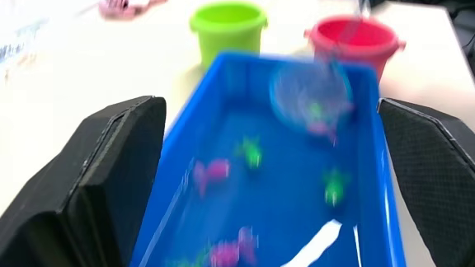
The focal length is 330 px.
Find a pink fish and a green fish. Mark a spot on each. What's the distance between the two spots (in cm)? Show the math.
Pink fish: pixel (217, 171), depth ≈ 32.3 cm
Green fish: pixel (250, 149), depth ≈ 34.4 cm
Gap across the image ≈ 3.7 cm
Depth gap = 34.4 - 32.3 = 2.1 cm
Total distance = sqrt(gap across the image^2 + depth gap^2) = sqrt(3.7^2 + 2.1^2) = 4.3 cm
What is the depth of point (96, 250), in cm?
6.3
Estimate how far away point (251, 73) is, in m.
0.406
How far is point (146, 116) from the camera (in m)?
0.082
